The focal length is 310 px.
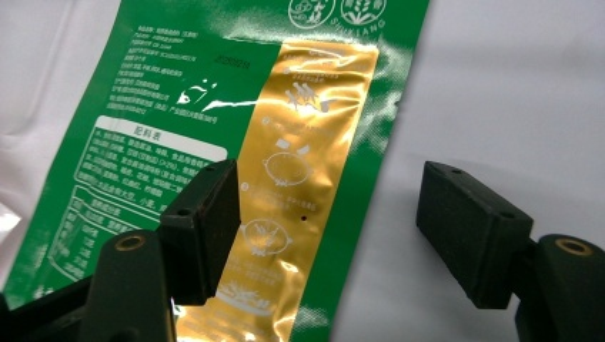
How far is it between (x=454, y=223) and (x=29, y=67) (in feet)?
0.862

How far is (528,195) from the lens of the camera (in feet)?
0.366

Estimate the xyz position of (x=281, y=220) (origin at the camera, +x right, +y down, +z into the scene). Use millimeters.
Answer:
(-9, 21, 132)

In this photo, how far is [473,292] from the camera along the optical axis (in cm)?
7.4

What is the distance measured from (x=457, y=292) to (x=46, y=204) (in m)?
0.204

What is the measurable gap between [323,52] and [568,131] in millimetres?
101

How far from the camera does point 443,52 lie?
0.427ft

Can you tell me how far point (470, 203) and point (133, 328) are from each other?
2.87 inches

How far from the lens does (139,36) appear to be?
0.567 feet

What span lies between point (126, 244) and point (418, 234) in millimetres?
100

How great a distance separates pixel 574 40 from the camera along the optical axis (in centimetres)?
11.8

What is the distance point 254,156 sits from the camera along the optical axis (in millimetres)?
140

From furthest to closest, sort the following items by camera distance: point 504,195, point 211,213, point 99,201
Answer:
point 99,201 > point 504,195 > point 211,213

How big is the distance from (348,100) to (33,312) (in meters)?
0.120

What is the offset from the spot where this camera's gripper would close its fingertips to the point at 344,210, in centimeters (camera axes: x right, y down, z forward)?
(0.9, 1.0, 1.5)

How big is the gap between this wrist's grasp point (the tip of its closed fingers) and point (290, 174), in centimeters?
2.7

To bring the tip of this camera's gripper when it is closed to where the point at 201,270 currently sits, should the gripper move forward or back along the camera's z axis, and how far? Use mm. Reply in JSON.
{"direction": "back", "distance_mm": 42}

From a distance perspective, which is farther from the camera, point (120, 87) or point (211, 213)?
point (120, 87)

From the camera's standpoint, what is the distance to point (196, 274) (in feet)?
0.230

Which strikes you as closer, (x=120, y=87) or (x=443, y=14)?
(x=443, y=14)

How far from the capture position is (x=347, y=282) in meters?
0.124

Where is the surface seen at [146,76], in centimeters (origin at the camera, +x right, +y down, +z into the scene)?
(-8.2, -5.0, 16.2)

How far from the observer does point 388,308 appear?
0.118 m

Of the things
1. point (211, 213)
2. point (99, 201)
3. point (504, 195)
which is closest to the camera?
point (211, 213)

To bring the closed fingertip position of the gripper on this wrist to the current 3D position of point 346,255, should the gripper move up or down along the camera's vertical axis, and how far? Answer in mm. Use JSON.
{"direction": "down", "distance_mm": 28}

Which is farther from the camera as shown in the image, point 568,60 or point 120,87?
point 120,87

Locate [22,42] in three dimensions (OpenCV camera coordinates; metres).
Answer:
(-0.189, -0.087, 0.208)
